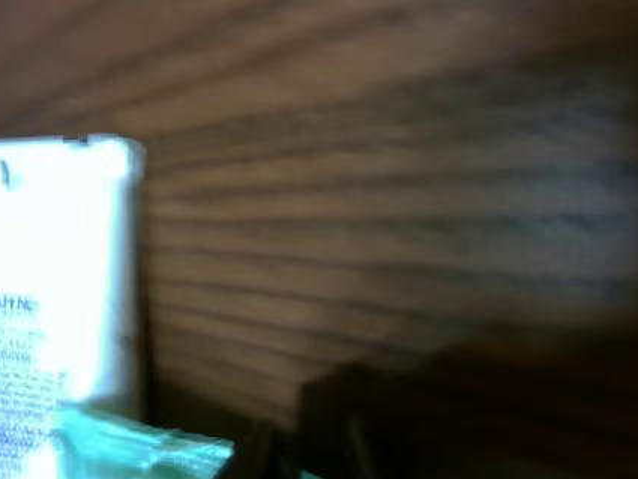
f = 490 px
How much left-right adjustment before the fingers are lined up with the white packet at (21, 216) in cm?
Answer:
Looks like 7.5 cm left.
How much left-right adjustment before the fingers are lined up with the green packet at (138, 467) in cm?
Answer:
Looks like 3.8 cm left.
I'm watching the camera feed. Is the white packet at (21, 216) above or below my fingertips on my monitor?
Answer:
In the image, the white packet at (21, 216) is above the fingertips.
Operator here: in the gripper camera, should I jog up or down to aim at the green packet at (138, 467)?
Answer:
Down in the wrist-cam view.
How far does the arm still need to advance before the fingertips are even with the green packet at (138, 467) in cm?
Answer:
Roughly 0.6 cm ahead of the tips.
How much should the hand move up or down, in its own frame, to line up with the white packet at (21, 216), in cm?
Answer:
Move 3.2 cm up.
